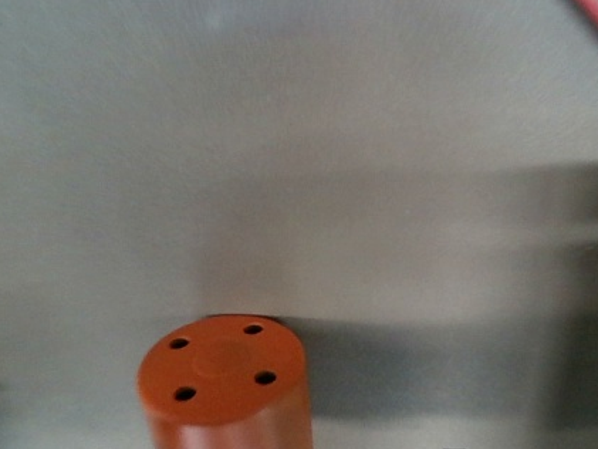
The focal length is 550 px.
- Estimate the distance between the camera and point (135, 85).
[A] 0.247 m
[B] 0.140 m
- [B] 0.140 m
- Which is nearer to us in this shot, point (127, 402) or point (543, 283)?
[A] point (127, 402)
[B] point (543, 283)
- [B] point (543, 283)
- Estimate the distance between the camera and point (192, 130).
[A] 0.143 m
[B] 0.071 m
- [A] 0.143 m
